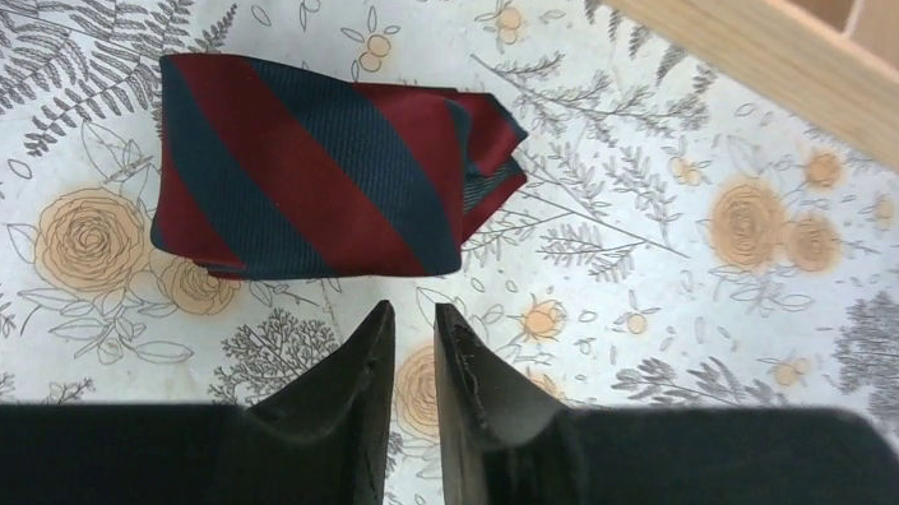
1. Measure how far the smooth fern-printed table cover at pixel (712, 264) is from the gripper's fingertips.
~184 millimetres.
